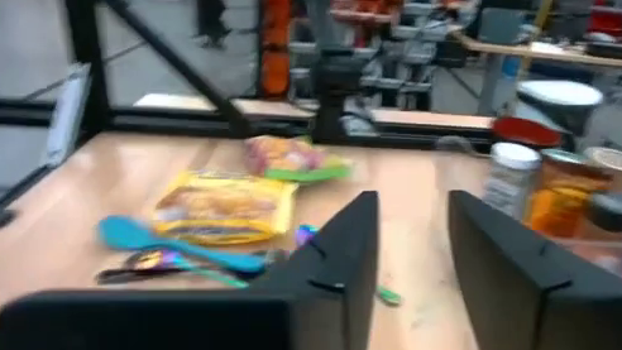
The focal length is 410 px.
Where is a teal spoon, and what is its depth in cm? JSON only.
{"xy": [124, 235], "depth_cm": 41.0}
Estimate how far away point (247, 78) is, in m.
2.759
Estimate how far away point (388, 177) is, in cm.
60.4
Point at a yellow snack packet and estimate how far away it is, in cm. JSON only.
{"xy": [220, 209], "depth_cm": 42.6}
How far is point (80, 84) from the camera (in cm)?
57.5
